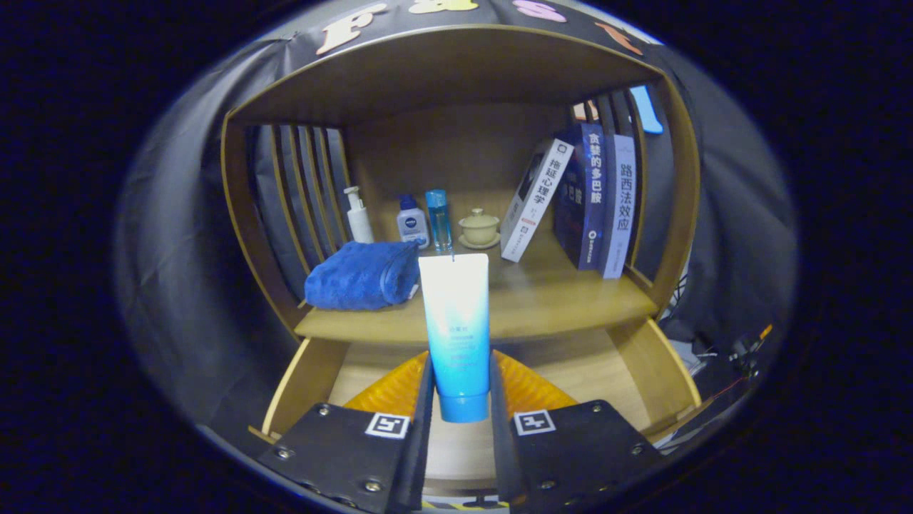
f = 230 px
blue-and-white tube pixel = column 456, row 335
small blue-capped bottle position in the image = column 412, row 223
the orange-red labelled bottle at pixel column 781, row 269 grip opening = No orange-red labelled bottle in this image.
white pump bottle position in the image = column 358, row 216
